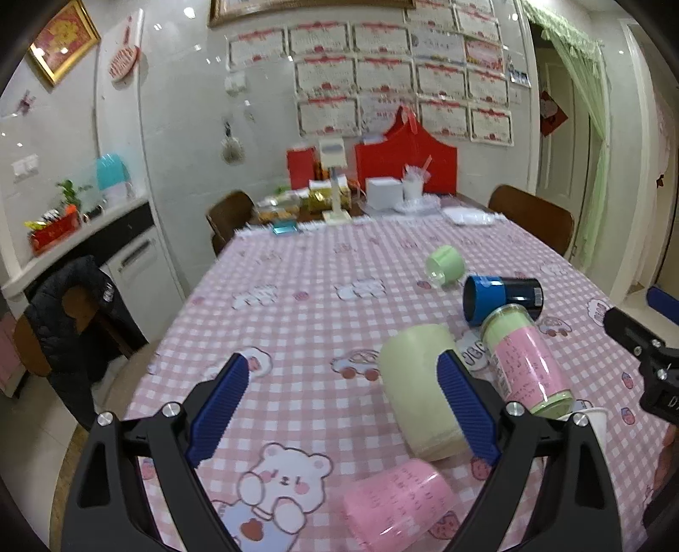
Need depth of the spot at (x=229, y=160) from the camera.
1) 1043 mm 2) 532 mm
1
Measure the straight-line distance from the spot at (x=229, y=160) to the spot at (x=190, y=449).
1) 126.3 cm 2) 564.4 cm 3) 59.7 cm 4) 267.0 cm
1
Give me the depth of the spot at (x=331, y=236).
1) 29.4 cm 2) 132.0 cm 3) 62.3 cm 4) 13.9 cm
3
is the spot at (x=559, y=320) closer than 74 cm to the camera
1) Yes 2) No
1
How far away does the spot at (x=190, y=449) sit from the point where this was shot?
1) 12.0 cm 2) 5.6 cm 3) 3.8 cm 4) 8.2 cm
2
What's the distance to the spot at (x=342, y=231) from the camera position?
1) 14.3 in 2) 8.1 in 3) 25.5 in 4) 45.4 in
3
